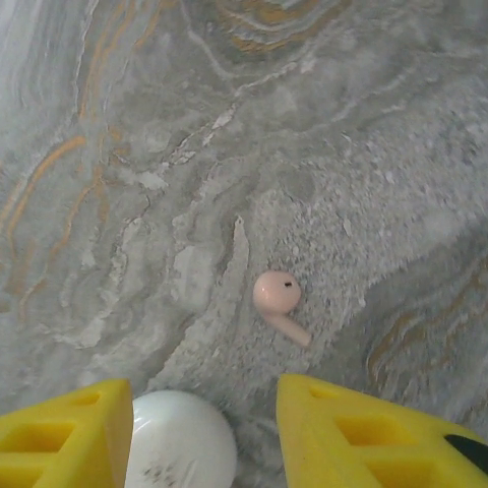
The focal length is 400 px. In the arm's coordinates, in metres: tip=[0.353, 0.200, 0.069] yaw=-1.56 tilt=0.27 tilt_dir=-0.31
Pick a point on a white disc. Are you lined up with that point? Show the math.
White disc: pixel (182, 441)
Spot straight below the gripper: (190, 313)
Gap right in the picture ~ -0.005 m
Gap up in the picture ~ -0.039 m
Picture right, in the arm's axes = (cos(yaw), sin(yaw)) = (cos(-1.56), sin(-1.56)) = (0.011, -1.000)
Picture up, in the arm's axes = (-sin(yaw), cos(yaw)) = (1.000, 0.011)
Move = gap right * picture right + gap up * picture up = -0.005 * (0.011, -1.000) + (-0.039) * (1.000, 0.011) = (-0.039, 0.005) m
New position = tip + move = (0.353, 0.200) + (-0.039, 0.005) = (0.314, 0.205) m
Length of the move = sqrt((-0.039)**2 + 0.005**2) = 0.039 m
Lined up (within 0.02 m)? 0.039 >= 0.02, so no
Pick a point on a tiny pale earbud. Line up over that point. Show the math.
Tiny pale earbud: pixel (277, 292)
Spot straight below the gripper: (190, 313)
Gap right in the picture ~ 0.030 m
Gap up in the picture ~ 0.010 m
Picture right, in the arm's axes = (cos(yaw), sin(yaw)) = (cos(-1.56), sin(-1.56)) = (0.011, -1.000)
Picture up, in the arm's axes = (-sin(yaw), cos(yaw)) = (1.000, 0.011)
Move = gap right * picture right + gap up * picture up = 0.030 * (0.011, -1.000) + 0.010 * (1.000, 0.011) = (0.010, -0.030) m
New position = tip + move = (0.353, 0.200) + (0.010, -0.030) = (0.363, 0.170) m
Length of the move = sqrt(0.010**2 + (-0.030)**2) = 0.032 m
Lined up already (within 0.02 m)? 0.032 >= 0.02, so no
